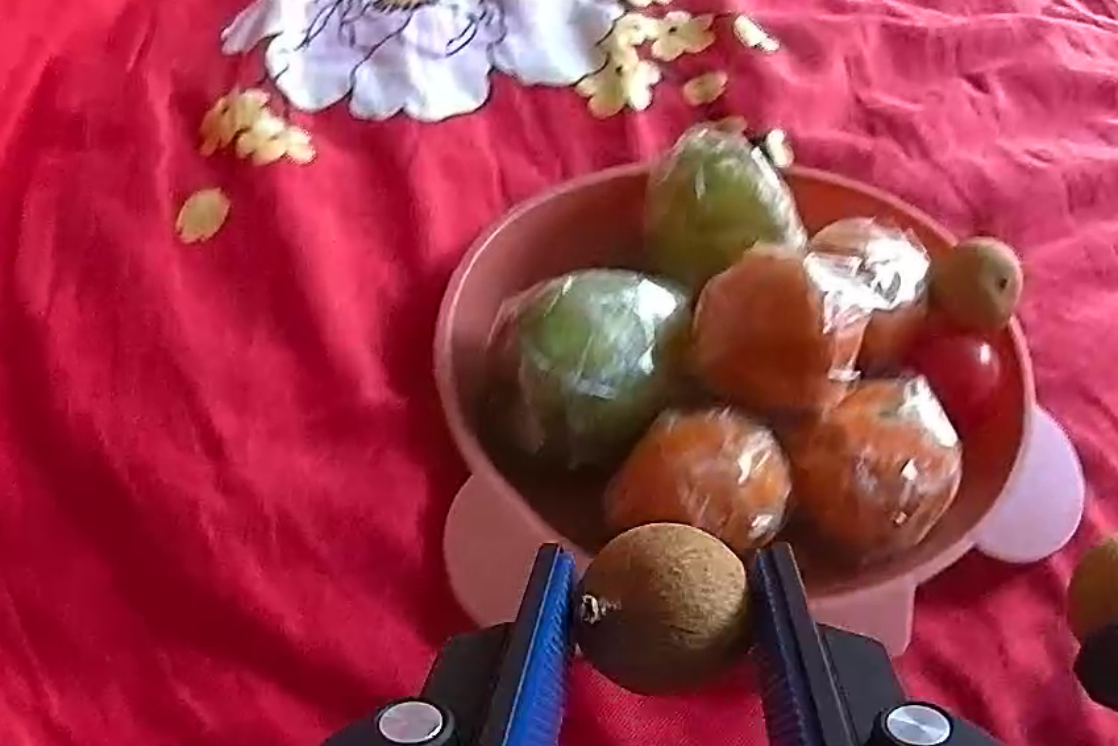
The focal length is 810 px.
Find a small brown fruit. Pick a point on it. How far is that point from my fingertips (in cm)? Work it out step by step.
Where the fingertips would meet: at (657, 590), depth ≈ 13.1 cm
Small brown fruit: at (668, 608), depth ≈ 10.7 cm
Forward = object depth - fingertip depth = 10.7 - 13.1 = -2.4 cm
Right of the fingertips ≈ 0.2 cm
Down from the fingertips ≈ -0.4 cm
Total distance = sqrt(forward^2 + right^2 + down^2) = sqrt((-2.4)^2 + 0.2^2 + (-0.4)^2) = 2.4 cm
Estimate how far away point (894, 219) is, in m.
0.235
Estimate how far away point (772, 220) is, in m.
0.202
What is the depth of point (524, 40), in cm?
26.7
